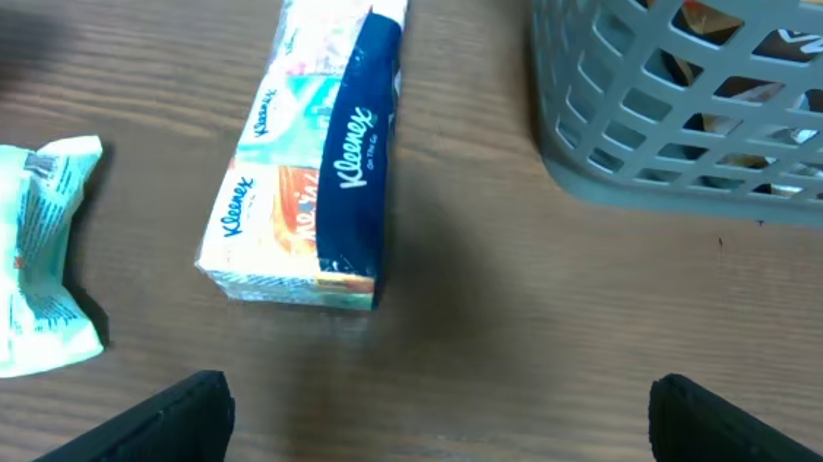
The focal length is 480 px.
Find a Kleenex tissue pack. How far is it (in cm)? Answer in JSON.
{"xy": [293, 239], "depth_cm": 20.2}
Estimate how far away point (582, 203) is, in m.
0.301
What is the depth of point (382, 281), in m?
0.257
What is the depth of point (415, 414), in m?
0.227
